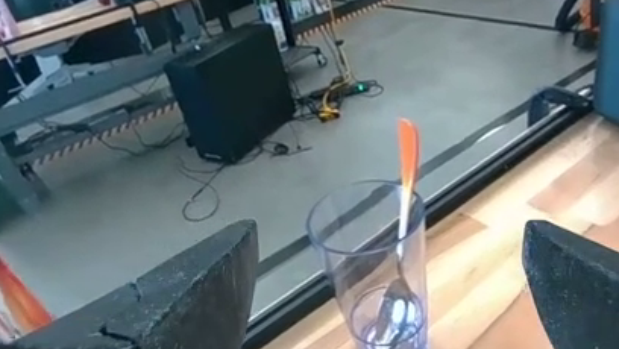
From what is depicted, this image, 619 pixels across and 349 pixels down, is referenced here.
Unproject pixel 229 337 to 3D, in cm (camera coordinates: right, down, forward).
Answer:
(-1.4, 3.0, 9.2)

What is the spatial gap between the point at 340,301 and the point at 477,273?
0.173m

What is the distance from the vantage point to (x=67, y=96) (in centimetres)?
269.1

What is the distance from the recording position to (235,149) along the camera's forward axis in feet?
8.520

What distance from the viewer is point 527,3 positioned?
3838 mm

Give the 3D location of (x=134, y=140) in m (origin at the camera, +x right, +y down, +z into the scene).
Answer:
(-1.121, -0.223, 3.251)

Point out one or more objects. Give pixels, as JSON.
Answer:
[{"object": "spoon", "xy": [402, 226]}]

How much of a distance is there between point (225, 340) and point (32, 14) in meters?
3.436

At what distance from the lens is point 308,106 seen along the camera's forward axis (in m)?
3.026

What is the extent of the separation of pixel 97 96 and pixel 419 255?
2737mm

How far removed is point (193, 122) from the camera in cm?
260.9

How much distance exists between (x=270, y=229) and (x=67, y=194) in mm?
1392

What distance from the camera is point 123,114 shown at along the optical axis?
320.7cm

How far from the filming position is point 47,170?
3.166 m

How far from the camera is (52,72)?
3.677m

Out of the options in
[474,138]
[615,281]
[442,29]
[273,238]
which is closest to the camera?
[615,281]

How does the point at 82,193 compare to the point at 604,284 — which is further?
the point at 82,193

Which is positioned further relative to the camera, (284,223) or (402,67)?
(402,67)
